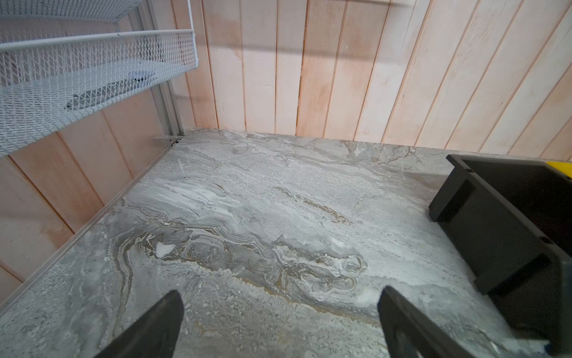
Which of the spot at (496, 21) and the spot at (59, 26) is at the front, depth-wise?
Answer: spot at (59, 26)
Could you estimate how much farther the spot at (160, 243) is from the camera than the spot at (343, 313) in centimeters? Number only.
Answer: 4.8
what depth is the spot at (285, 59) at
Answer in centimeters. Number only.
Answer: 39.5
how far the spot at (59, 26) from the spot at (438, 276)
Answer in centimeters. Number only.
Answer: 51.1
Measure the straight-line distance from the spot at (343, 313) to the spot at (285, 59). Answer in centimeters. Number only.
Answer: 40.4
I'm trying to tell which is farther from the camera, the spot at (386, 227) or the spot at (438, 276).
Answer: spot at (386, 227)
